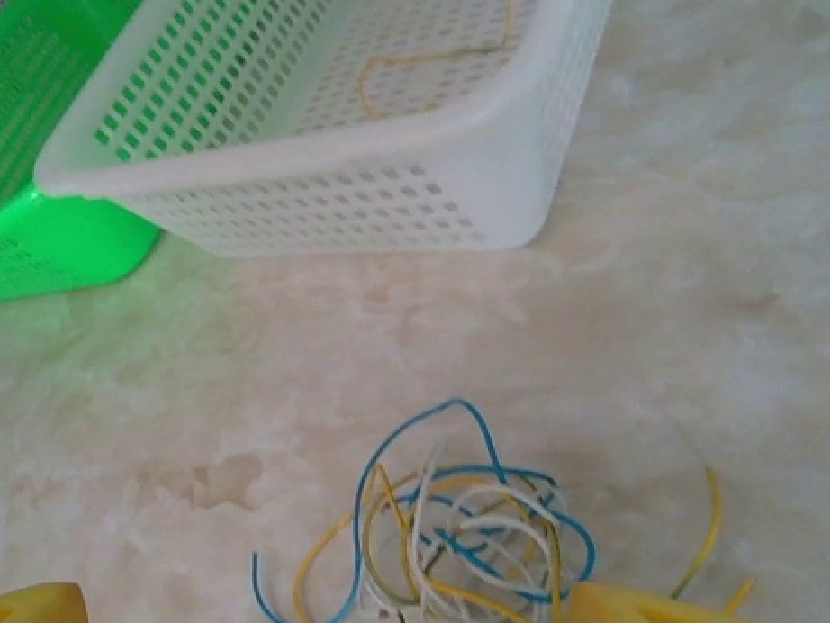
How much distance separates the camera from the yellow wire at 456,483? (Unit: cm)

25.6

